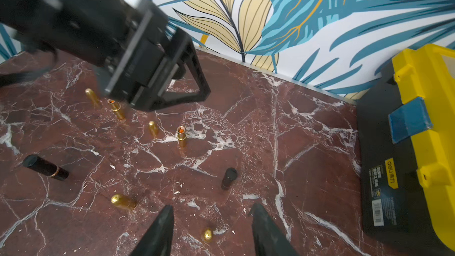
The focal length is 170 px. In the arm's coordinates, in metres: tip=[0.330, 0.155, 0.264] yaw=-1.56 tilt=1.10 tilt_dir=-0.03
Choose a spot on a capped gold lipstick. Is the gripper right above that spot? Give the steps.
Capped gold lipstick: at (208, 234)
Where the gripper would land: (200, 237)
Offset right in the picture ≈ 0.009 m
Offset up in the picture ≈ 0.001 m
Picture right, in the arm's axes = (cos(yaw), sin(yaw)) = (cos(-1.56), sin(-1.56)) = (0.011, -1.000)
Picture up, in the arm's axes = (-sin(yaw), cos(yaw)) = (1.000, 0.011)
Move = offset right · picture right + offset up · picture up = 0.009 · (0.011, -1.000) + 0.001 · (1.000, 0.011) = (0.001, -0.009) m
Target = tip + move = (0.330, 0.155) + (0.001, -0.009) = (0.331, 0.146) m
Distance to move = √(0.001² + (-0.009)²) = 0.009 m
Lined up (within 0.02 m)? 0.009 < 0.02, so yes
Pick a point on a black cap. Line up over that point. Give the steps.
Black cap: at (229, 179)
Where the gripper would land: (200, 237)
Offset right in the picture ≈ 0.042 m
Offset up in the picture ≈ 0.072 m
Picture right, in the arm's axes = (cos(yaw), sin(yaw)) = (cos(-1.56), sin(-1.56)) = (0.011, -1.000)
Picture up, in the arm's axes = (-sin(yaw), cos(yaw)) = (1.000, 0.011)
Move = offset right · picture right + offset up · picture up = 0.042 · (0.011, -1.000) + 0.072 · (1.000, 0.011) = (0.072, -0.041) m
Target = tip + move = (0.330, 0.155) + (0.072, -0.041) = (0.402, 0.114) m
Distance to move = √(0.072² + (-0.041)²) = 0.083 m
Lined up already (within 0.02 m)? 0.083 ≥ 0.02, so no
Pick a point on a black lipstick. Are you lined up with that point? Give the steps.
Black lipstick: at (45, 168)
Where the gripper would land: (200, 237)
Offset right in the picture ≈ -0.268 m
Offset up in the picture ≈ 0.085 m
Picture right, in the arm's axes = (cos(yaw), sin(yaw)) = (cos(-1.56), sin(-1.56)) = (0.011, -1.000)
Picture up, in the arm's axes = (-sin(yaw), cos(yaw)) = (1.000, 0.011)
Move = offset right · picture right + offset up · picture up = -0.268 · (0.011, -1.000) + 0.085 · (1.000, 0.011) = (0.082, 0.269) m
Target = tip + move = (0.330, 0.155) + (0.082, 0.269) = (0.412, 0.424) m
Distance to move = √(0.082² + 0.269²) = 0.281 m
Lined up (within 0.02 m)? 0.281 ≥ 0.02, so no
